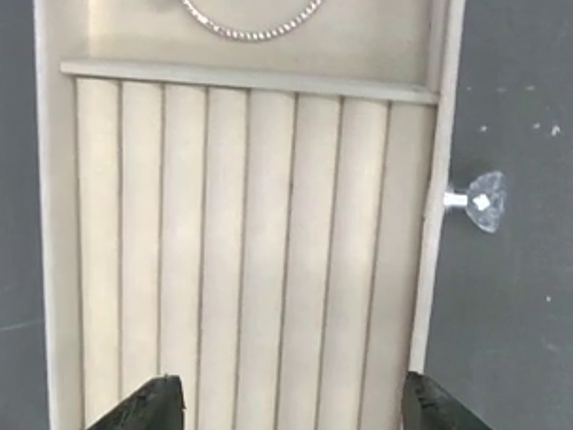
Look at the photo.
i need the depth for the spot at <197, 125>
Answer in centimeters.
Around 25.1 centimeters
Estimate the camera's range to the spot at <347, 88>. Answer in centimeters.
Around 23.0 centimeters
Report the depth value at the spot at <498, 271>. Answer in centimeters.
Around 24.9 centimeters
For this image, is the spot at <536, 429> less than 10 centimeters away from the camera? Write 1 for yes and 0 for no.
0
